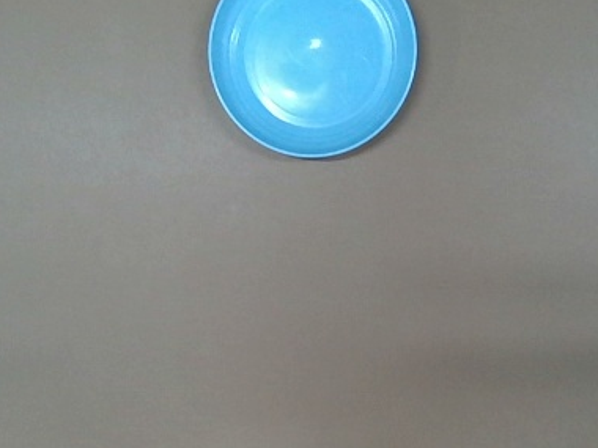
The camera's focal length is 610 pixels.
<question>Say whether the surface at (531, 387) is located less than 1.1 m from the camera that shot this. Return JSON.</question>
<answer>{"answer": true}</answer>
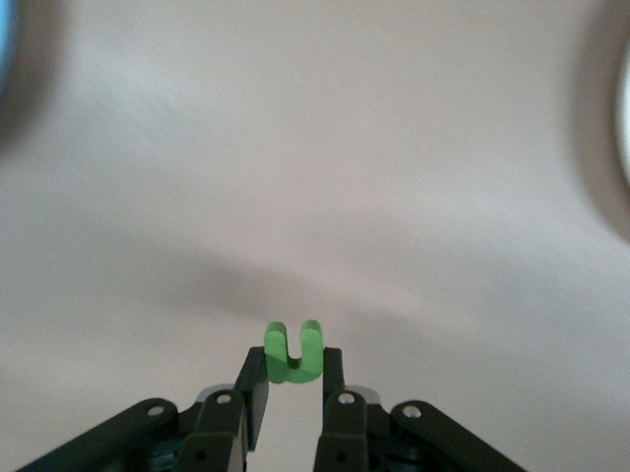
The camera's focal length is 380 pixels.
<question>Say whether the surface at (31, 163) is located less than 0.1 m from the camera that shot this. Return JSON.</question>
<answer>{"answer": false}</answer>
